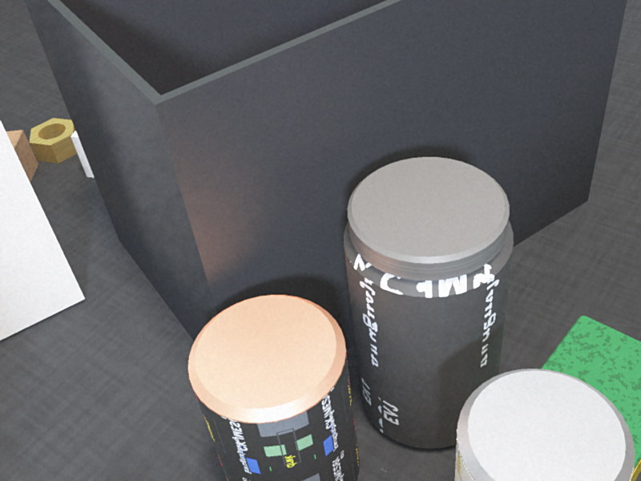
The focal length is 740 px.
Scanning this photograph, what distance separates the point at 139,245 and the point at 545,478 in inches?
12.58

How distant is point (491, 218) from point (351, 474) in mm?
158

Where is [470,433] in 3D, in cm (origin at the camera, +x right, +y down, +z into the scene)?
(5.8, 7.5, 28.5)

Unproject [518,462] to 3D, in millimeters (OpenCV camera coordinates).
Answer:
(74, 83, 274)

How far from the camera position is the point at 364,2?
583 mm

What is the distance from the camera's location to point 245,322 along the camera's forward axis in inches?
13.94

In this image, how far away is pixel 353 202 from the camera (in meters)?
0.35

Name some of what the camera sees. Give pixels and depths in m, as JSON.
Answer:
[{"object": "jar", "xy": [426, 293], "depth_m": 0.325}, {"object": "nut", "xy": [53, 140], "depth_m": 0.650}, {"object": "can", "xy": [276, 391], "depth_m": 0.323}]

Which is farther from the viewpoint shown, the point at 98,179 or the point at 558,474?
the point at 98,179

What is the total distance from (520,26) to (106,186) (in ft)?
0.93

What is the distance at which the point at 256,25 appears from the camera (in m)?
0.54

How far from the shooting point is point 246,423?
31.9 centimetres

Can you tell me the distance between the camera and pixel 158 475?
1.386 feet

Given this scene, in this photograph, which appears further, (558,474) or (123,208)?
(123,208)

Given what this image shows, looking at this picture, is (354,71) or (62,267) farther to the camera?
(62,267)

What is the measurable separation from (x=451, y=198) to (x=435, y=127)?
0.08m

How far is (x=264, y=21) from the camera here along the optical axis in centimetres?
53.9

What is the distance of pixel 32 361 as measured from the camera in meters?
0.49
